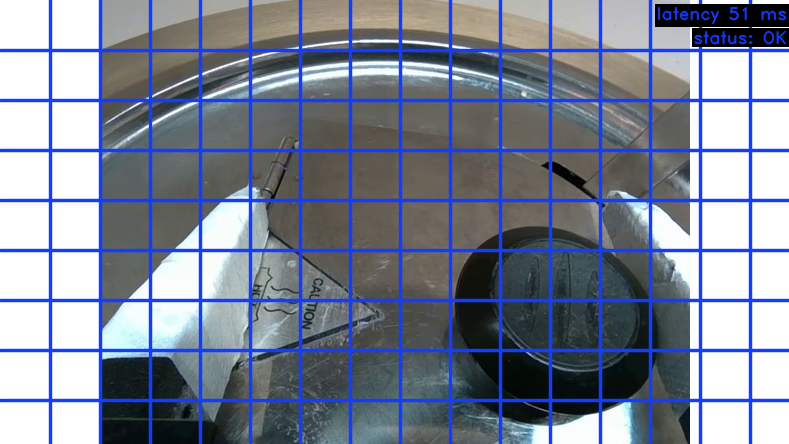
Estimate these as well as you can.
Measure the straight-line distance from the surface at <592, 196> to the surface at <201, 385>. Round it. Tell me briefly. Looks like 13 centimetres.
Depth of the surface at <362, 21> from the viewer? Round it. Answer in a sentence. The surface at <362, 21> sits about 18 centimetres away.
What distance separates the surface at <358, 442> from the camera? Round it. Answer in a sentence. The depth is 10 centimetres.
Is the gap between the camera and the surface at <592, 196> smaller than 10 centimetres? No.
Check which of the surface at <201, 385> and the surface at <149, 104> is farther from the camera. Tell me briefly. Probably the surface at <149, 104>.
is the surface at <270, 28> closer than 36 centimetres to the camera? Yes.
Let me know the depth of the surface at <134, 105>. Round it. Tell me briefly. About 15 centimetres from the camera.
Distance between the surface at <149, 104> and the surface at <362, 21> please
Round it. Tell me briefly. Approximately 9 centimetres.
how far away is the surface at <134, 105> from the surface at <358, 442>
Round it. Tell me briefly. Estimated: 12 centimetres.
